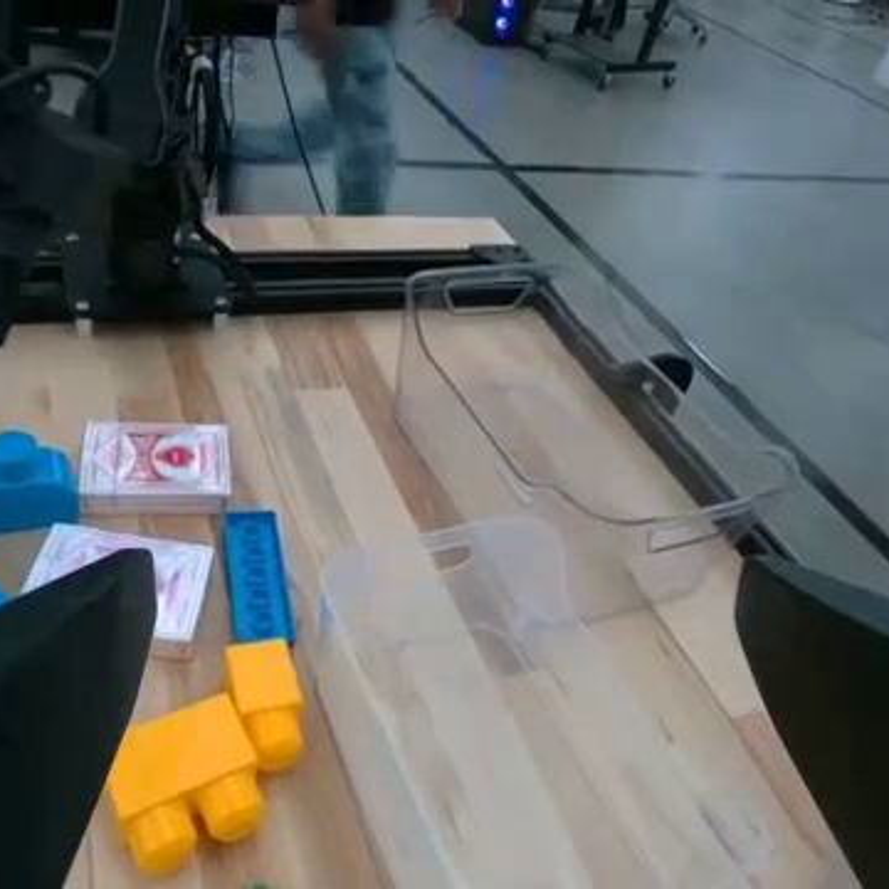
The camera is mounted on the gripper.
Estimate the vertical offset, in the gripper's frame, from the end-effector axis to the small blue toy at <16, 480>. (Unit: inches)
Down: 4.8 in.

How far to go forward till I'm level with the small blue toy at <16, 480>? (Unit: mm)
Around 322 mm.

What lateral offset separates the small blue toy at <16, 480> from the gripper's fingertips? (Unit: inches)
Left: 8.4 in.

